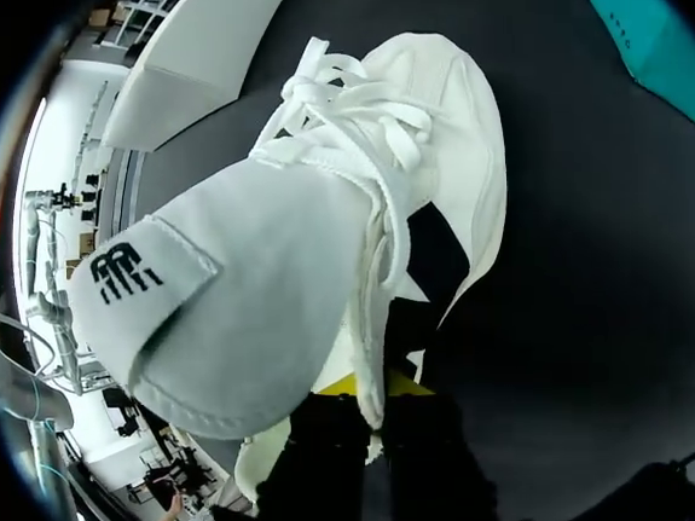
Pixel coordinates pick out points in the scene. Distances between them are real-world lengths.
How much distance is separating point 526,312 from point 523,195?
72 millimetres

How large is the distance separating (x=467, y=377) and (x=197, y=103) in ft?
1.35

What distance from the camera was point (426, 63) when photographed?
9.7 cm

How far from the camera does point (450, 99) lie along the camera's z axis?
0.10 m

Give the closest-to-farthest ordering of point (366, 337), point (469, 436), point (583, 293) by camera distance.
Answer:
point (366, 337), point (583, 293), point (469, 436)

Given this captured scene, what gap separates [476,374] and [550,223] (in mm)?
109

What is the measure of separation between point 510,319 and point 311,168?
0.14 meters

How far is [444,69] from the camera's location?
0.10 meters

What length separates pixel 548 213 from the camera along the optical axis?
0.378 feet

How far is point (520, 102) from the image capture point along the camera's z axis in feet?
0.38

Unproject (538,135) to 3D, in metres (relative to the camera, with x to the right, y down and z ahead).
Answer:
(0.117, -0.083, 0.113)

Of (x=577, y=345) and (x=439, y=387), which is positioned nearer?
(x=577, y=345)

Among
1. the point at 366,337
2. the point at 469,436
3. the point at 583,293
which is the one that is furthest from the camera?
the point at 469,436

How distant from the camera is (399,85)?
0.10 m

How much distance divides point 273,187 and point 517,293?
0.464 ft

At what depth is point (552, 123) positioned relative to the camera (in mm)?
106

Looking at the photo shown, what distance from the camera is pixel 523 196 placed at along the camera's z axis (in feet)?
0.40

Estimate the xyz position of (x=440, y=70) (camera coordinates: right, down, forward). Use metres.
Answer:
(0.043, -0.098, 0.096)

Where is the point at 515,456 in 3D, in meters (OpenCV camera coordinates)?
(0.127, 0.153, 0.120)

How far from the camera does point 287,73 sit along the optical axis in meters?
0.21

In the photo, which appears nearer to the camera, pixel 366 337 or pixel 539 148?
pixel 366 337

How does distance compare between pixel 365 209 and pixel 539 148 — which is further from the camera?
pixel 539 148

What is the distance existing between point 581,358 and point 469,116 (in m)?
0.16
